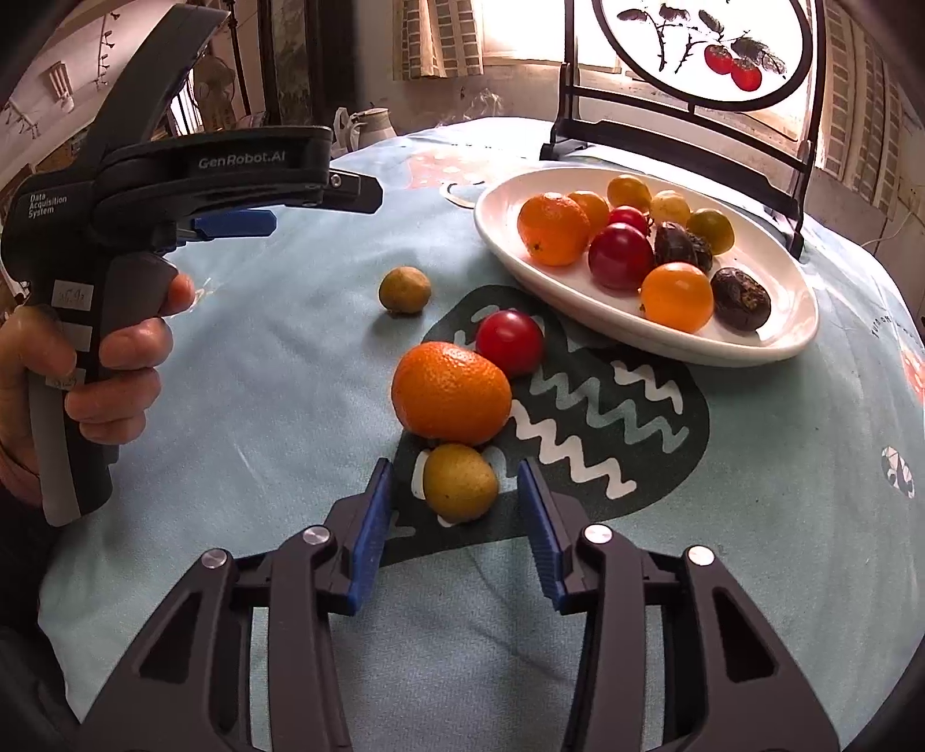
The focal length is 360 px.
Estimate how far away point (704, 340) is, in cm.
12.0
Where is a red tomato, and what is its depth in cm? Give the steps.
Location: (510, 341)
Opposite edges: (483, 319), (539, 363)
Size in the image = sqrt((539 - 483)**2 + (363 - 319)**2) = 71 px
Actual size ~ 3.1 cm
Depth = focal length * actual size / size in the image = 360 * 3.1 / 71 = 15.7 cm
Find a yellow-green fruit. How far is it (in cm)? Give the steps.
Location: (459, 482)
Opposite edges: (430, 451), (484, 514)
Size in the image = sqrt((484 - 430)**2 + (514 - 451)**2) = 83 px
Actual size ~ 2.8 cm
Depth = focal length * actual size / size in the image = 360 * 2.8 / 83 = 12.1 cm
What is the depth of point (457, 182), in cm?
31.8
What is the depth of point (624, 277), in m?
0.175
